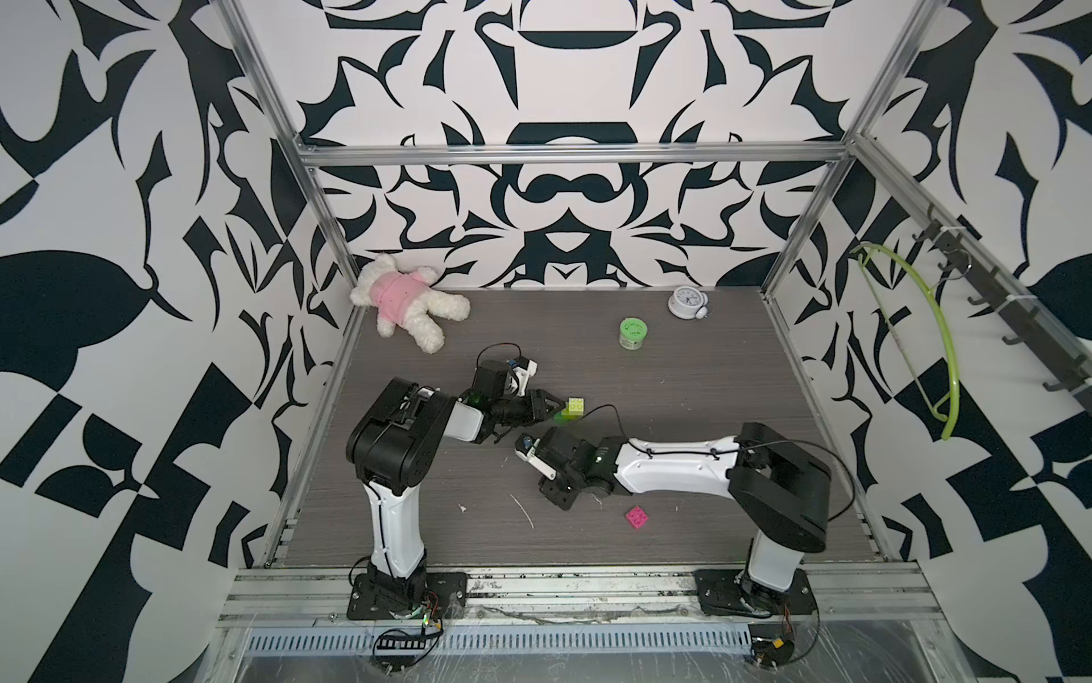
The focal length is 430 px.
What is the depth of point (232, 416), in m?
0.788
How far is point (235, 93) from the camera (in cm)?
78.1
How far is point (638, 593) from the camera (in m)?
0.766
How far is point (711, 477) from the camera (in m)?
0.501
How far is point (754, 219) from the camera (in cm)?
111.0
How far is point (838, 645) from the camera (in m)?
0.708
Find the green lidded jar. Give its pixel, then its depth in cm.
(633, 330), 108.0 cm
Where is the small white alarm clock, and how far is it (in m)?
(689, 302), 1.156 m
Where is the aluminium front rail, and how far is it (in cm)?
(255, 597), 76.5 cm
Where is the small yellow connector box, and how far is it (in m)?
(769, 644), 0.714 m
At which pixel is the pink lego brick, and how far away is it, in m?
(636, 517), 0.821 m
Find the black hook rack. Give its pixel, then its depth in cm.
(948, 241), 69.5 cm
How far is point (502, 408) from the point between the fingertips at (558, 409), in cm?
16.0
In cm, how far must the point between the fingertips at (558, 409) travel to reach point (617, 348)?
24.8
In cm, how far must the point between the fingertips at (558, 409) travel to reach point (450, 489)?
28.1
